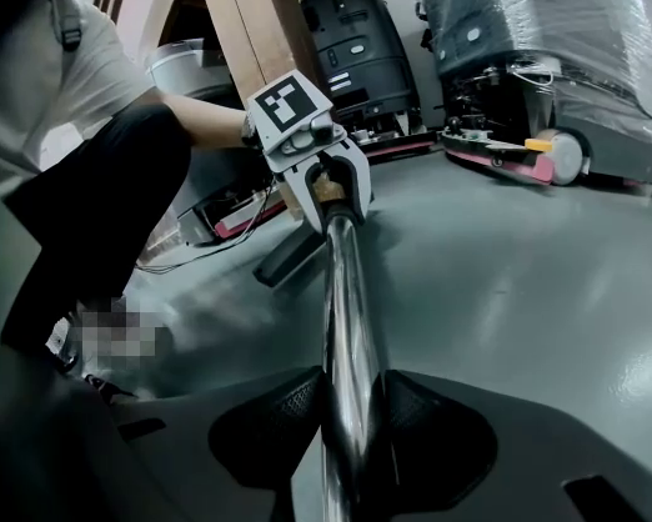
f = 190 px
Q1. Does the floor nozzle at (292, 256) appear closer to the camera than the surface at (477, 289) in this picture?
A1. No

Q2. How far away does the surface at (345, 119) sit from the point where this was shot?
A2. 0.796m

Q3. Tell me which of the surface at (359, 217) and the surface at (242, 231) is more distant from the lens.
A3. The surface at (242, 231)

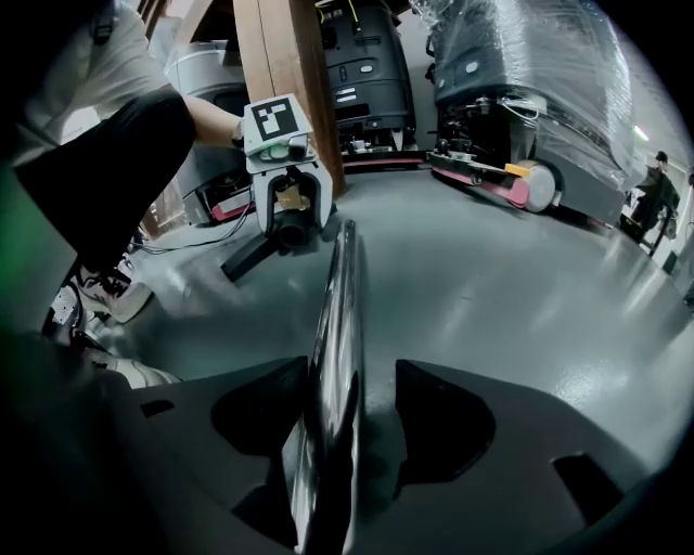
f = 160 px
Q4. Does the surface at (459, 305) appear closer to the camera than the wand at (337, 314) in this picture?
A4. No

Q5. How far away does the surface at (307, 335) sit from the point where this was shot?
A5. 0.143m

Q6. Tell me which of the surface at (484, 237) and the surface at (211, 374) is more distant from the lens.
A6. The surface at (484, 237)

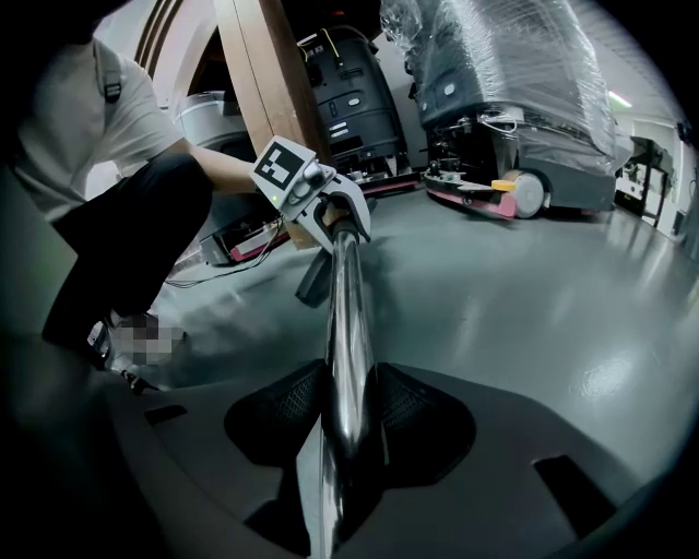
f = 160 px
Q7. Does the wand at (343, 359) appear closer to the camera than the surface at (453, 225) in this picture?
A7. Yes

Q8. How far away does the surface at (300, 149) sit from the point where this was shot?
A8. 0.178m

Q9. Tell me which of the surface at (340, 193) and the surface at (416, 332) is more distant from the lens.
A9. The surface at (340, 193)

